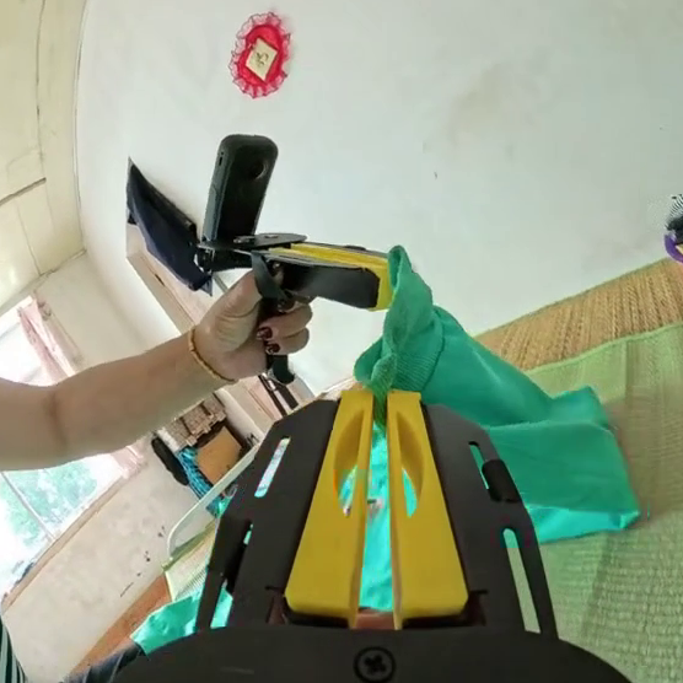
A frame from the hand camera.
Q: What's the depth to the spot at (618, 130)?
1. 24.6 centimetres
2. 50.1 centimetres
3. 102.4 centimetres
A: 2
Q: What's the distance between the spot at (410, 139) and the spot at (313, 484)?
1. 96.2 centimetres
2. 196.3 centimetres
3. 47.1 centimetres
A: 1
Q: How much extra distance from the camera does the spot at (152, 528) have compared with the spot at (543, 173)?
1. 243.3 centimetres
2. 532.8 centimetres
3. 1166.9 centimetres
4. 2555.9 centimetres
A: 1
